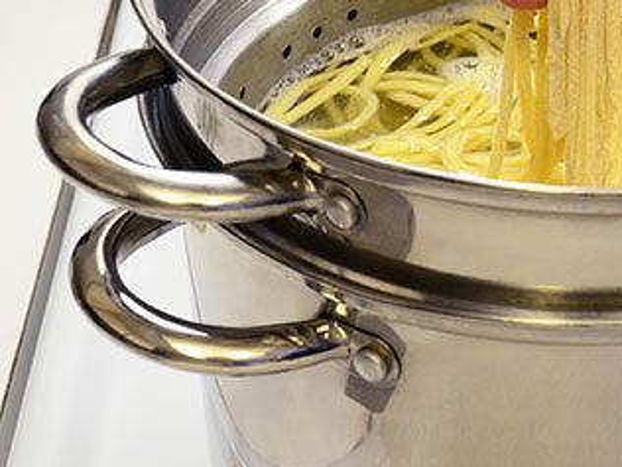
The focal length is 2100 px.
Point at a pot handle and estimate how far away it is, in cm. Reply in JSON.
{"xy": [209, 337], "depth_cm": 56.5}
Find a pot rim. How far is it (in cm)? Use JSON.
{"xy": [524, 196], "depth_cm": 51.2}
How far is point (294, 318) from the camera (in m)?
0.575
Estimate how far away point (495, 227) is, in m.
0.532
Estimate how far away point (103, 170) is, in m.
0.533
